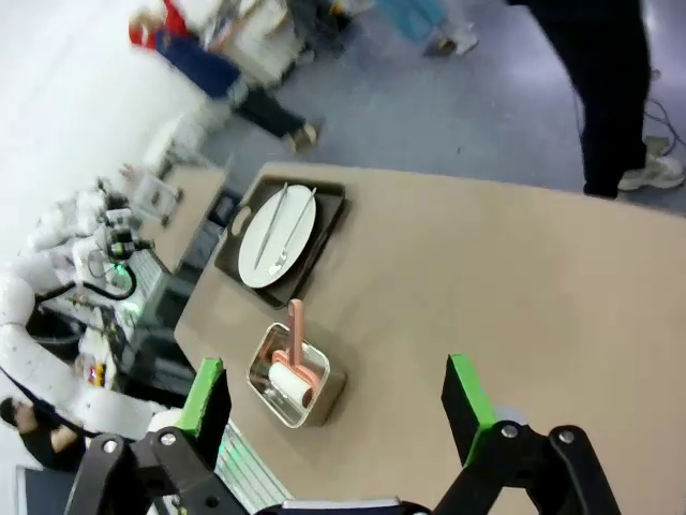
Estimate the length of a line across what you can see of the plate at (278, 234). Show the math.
Actual size ≈ 25.7 cm
Edge pixels: (246, 284), (307, 188)
Size in the image = √((307 − 246)² + (284 − 188)²) = 114 px
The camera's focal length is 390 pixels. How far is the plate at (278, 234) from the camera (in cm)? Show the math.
Depth = focal length × actual size / size in the image = 390 × 25.7 / 114 = 87.9 cm
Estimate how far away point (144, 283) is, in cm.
198.4
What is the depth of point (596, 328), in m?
0.381
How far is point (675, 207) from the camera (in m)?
1.010
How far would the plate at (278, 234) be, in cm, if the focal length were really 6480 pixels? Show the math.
Depth = focal length × actual size / size in the image = 6480 × 25.7 / 114 = 1460.8 cm
